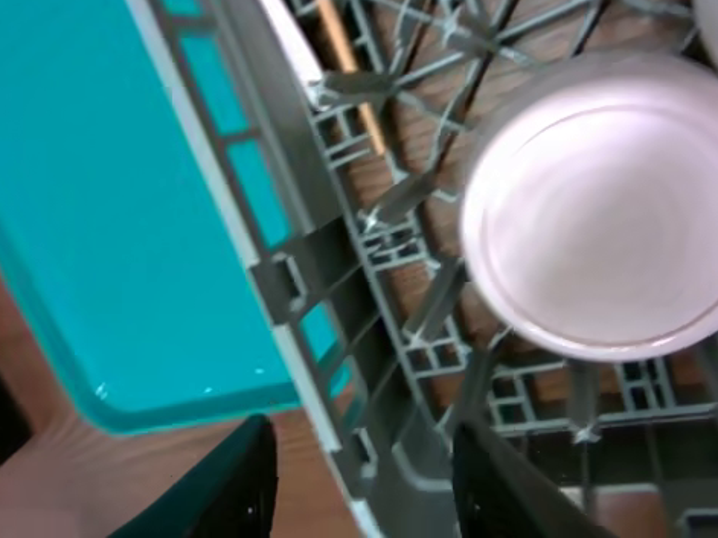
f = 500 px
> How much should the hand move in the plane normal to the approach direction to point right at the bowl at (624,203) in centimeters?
Right 8.4 centimeters, up 2.2 centimeters
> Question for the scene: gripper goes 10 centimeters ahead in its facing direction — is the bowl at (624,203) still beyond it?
No
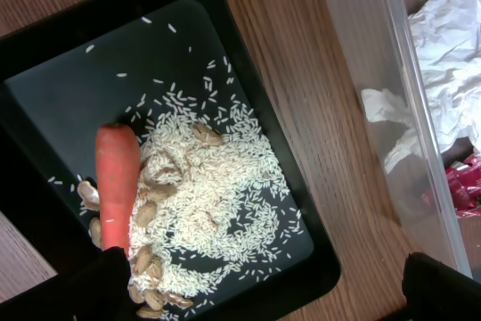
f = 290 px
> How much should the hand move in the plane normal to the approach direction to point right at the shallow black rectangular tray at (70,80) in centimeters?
Left 14.0 centimeters, up 3.4 centimeters
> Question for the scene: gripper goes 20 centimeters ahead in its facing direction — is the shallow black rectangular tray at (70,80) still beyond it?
No
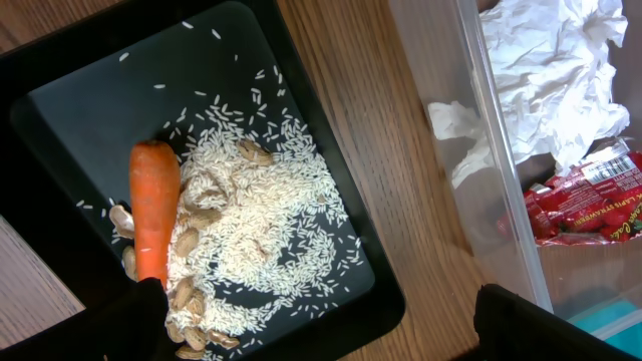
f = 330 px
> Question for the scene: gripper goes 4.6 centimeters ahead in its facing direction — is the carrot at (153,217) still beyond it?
Yes
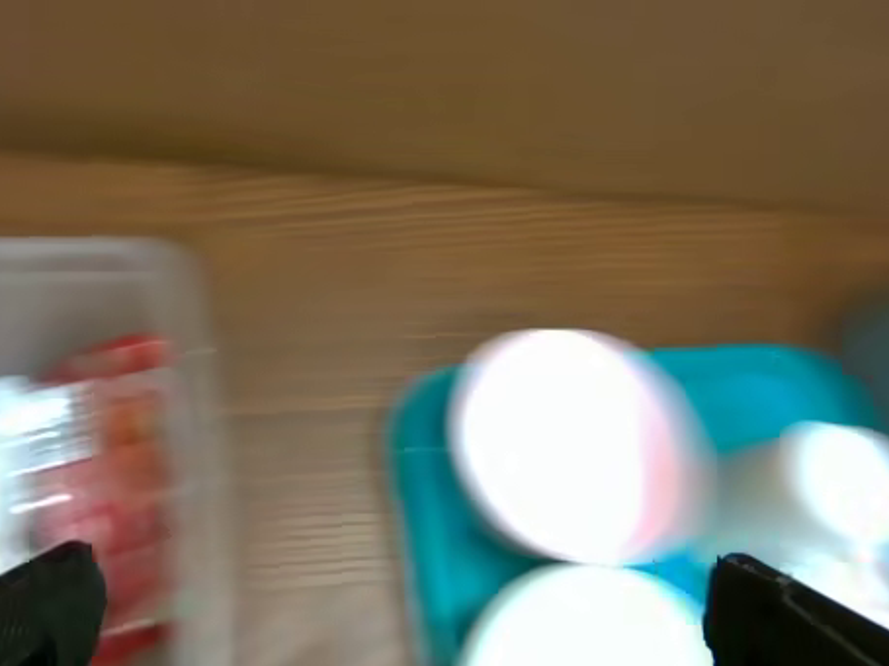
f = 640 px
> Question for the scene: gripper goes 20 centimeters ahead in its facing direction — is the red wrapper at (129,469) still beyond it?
No
